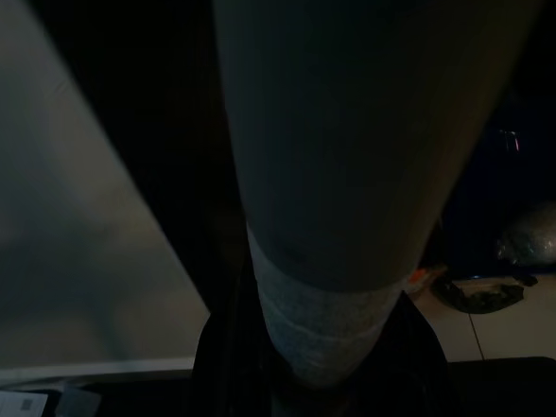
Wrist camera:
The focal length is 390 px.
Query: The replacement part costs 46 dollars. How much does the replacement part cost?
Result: 46 dollars
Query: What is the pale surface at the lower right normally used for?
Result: Walking on
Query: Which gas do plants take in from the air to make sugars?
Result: Carbon dioxide
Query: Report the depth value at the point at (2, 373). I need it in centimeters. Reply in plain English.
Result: The estimated depth of the point at (2, 373) from the camera is 48.8 cm.
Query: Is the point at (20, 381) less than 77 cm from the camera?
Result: yes
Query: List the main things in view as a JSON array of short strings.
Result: ["grey cylinder with a rough, pale wrapped end", "pale flat panel", "tiled floor", "dark packet-like item", "dark blue object"]
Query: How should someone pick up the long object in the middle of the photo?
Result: Grip it firmly around its sides
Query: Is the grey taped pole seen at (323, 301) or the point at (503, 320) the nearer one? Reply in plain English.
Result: Out of the grey taped pole seen at (323, 301) and the point at (503, 320), closest to the camera is the grey taped pole seen at (323, 301).
